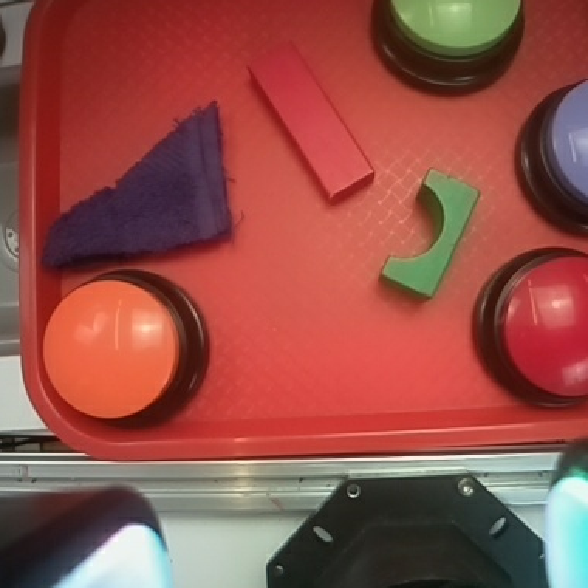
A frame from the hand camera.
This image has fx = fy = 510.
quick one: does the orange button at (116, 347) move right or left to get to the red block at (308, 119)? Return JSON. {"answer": "right"}
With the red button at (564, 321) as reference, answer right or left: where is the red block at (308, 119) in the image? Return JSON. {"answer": "left"}
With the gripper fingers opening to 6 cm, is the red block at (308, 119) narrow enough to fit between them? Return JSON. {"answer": true}
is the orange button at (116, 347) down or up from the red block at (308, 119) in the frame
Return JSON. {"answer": "down"}
